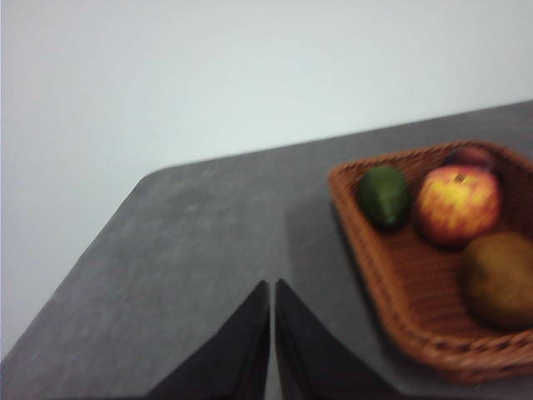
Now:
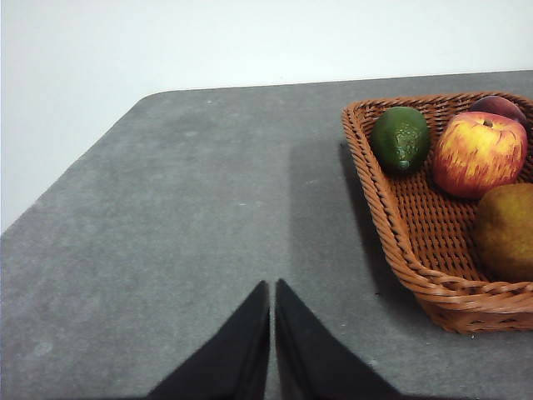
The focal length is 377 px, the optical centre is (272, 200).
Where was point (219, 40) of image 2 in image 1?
[209, 116]
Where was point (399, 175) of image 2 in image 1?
[388, 230]
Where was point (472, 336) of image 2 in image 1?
[477, 387]
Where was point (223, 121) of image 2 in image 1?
[220, 191]
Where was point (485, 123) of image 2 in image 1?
[457, 178]
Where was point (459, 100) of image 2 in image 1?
[433, 152]
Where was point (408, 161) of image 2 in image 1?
[394, 216]
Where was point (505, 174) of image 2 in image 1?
[485, 222]
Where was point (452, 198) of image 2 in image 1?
[440, 248]
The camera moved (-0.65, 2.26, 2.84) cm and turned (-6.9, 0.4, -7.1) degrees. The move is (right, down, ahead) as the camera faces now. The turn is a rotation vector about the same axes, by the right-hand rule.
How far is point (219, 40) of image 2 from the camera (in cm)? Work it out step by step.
In image 1: (209, 116)
Lens distortion: small
Corrected for the turn = (209, 116) rotated by (6.9, -0.4, 7.1) degrees = (218, 59)
Parallax in y = 59 - 40 = 19 px
Pixels from centre = 59 - 200 = -141 px
Depth = (focal length * move down - pixels from centre * move ahead) / parallax = (377 * 2.26 - (-141) * 2.84) / 19 = (852.02 - (-400.44)) / 19 = 1252.46 / 19 = 65.9 cm
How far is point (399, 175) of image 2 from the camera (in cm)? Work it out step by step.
In image 1: (388, 230)
Lens distortion: small
Corrected for the turn = (388, 230) rotated by (6.9, -0.4, 7.1) degrees = (383, 198)
Parallax in y = 198 - 175 = 23 px
Pixels from centre = 198 - 200 = -2 px
Depth = (focal length * move down - pixels from centre * move ahead) / parallax = (377 * 2.26 - (-2) * 2.84) / 23 = (852.02 - (-5.68)) / 23 = 857.7 / 23 = 37.3 cm
